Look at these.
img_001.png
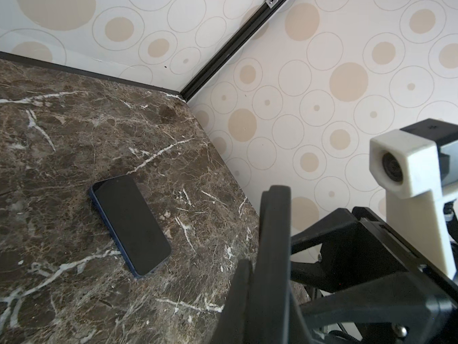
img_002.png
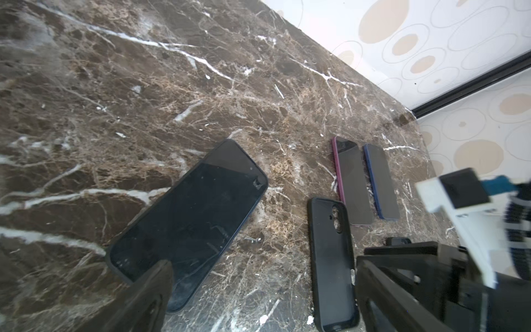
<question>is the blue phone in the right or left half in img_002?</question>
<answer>right</answer>
